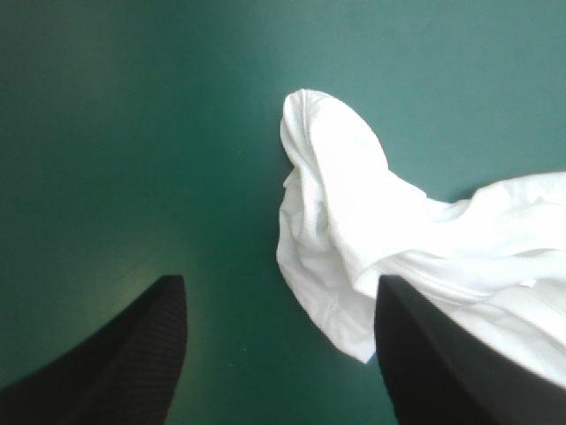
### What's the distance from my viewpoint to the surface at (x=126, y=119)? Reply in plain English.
The surface at (x=126, y=119) has a depth from the camera of 11.8 in.

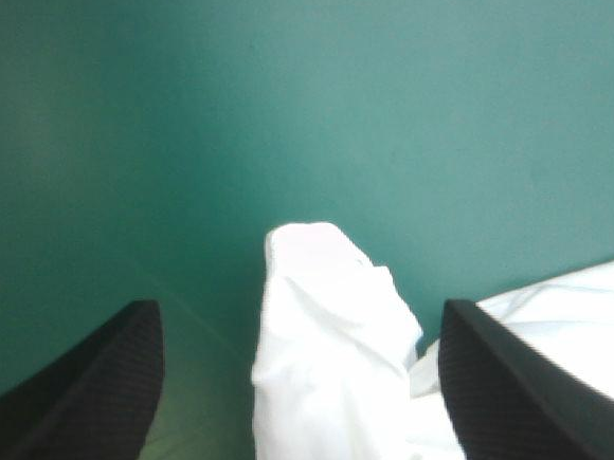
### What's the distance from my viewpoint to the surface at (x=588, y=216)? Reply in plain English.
The surface at (x=588, y=216) has a depth from the camera of 8.3 in.

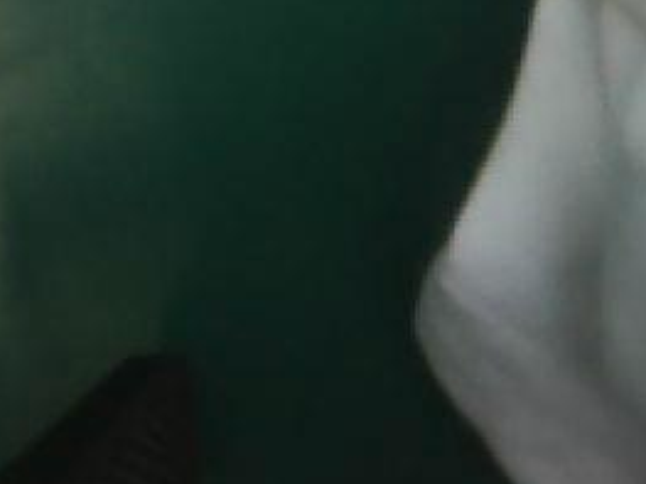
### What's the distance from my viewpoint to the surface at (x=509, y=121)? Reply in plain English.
The surface at (x=509, y=121) has a depth from the camera of 4.6 in.

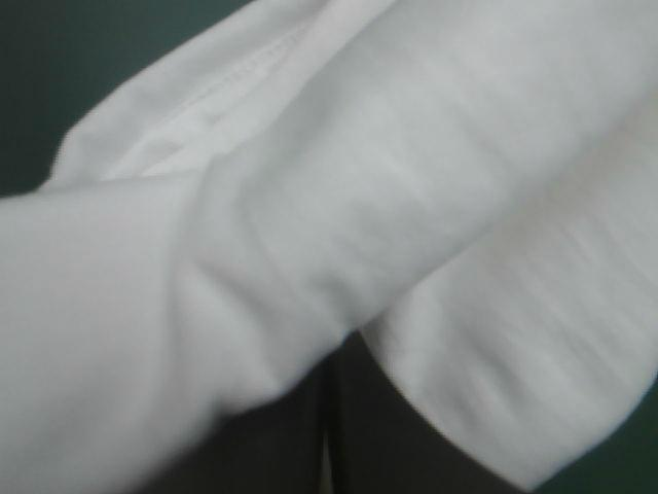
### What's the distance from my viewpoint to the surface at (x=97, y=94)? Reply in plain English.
The surface at (x=97, y=94) has a depth from the camera of 4.6 in.

